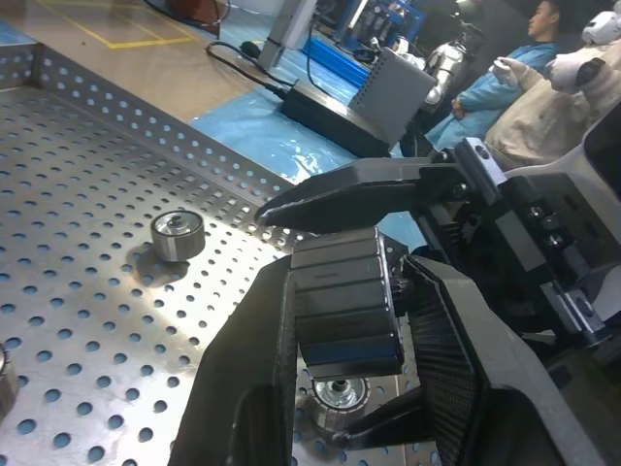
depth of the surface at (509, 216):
123mm.
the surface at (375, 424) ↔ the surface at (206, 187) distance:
297mm.
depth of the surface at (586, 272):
109mm.
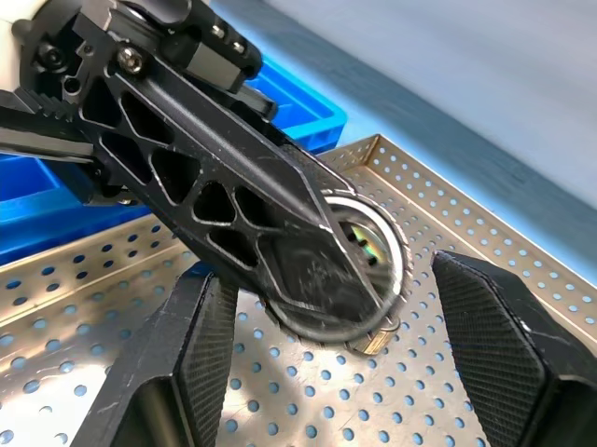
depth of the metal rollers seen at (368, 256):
90mm.
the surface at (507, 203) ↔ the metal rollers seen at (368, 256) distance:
416mm.
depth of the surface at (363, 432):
197mm.
